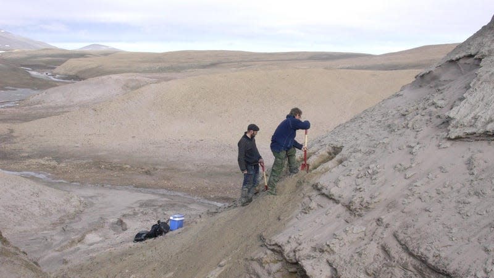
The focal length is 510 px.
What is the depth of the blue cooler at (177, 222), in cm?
897.7
